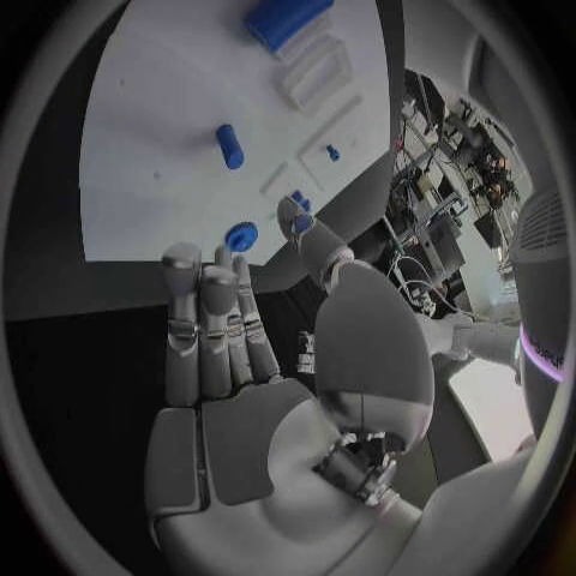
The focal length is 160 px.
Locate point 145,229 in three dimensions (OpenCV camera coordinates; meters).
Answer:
(-0.172, -0.057, 0.151)

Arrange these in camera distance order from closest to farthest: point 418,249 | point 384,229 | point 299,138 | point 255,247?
point 299,138, point 255,247, point 418,249, point 384,229

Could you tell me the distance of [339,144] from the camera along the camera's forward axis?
192 millimetres

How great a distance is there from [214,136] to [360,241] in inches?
58.34

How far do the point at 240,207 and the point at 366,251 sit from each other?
141.2 cm

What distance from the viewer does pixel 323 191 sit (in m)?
0.285

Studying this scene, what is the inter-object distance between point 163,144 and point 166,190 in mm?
45

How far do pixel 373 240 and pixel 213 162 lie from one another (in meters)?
1.480

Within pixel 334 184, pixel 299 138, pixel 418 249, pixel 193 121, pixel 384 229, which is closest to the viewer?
pixel 193 121

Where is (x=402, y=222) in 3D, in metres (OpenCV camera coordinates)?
(1.003, -0.438, 1.105)

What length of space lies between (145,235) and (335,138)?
274 mm

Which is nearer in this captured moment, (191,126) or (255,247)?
(191,126)

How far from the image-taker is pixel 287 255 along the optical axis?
48.6 cm

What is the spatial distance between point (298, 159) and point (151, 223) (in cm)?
20.3

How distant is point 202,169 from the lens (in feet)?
0.472

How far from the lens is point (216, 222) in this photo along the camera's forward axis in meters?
0.221

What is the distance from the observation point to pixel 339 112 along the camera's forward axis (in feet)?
0.493

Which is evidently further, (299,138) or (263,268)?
(263,268)

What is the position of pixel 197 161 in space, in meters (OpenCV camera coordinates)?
(-0.090, -0.104, 0.133)

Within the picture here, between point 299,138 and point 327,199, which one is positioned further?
point 327,199

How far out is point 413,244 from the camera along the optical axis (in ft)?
3.423

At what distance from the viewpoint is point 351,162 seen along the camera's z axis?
0.786ft

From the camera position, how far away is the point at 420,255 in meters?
0.987
